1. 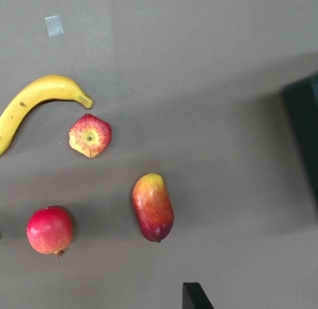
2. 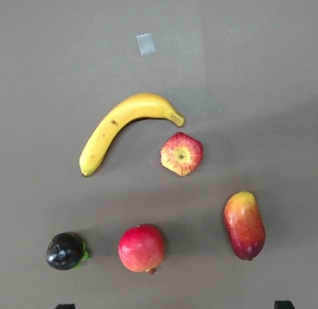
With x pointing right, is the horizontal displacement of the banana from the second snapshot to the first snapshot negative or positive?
negative
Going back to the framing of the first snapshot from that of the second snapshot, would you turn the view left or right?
right
